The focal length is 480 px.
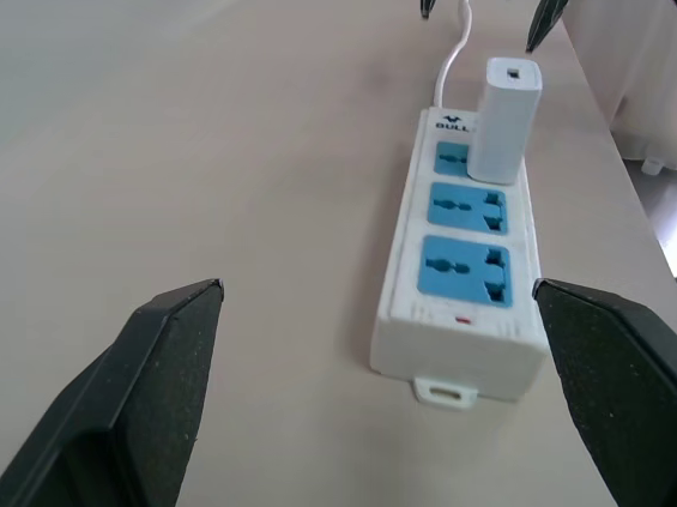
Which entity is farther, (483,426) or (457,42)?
(457,42)

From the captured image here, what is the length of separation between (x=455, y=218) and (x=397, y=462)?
0.101 meters

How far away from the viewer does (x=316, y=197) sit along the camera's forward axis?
257mm

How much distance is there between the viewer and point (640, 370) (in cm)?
6.8

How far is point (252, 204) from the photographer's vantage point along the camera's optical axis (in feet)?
0.817

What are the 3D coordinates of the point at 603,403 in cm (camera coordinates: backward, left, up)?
(-7.7, -4.4, -2.5)

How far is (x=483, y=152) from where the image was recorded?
0.213 m

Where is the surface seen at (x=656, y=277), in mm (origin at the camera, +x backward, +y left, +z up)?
(-220, -149, -11)

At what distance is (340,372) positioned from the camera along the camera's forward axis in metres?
0.172

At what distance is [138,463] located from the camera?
6.1 centimetres

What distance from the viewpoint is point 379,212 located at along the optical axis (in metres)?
0.249

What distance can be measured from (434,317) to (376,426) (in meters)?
0.041

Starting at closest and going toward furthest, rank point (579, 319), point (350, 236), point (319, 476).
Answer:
point (579, 319)
point (319, 476)
point (350, 236)

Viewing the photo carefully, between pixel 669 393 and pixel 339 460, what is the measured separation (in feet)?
0.349

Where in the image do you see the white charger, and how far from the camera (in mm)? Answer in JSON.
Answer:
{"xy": [507, 121], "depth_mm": 202}

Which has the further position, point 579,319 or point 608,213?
point 608,213

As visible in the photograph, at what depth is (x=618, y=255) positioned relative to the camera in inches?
9.02

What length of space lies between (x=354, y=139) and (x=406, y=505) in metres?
0.224
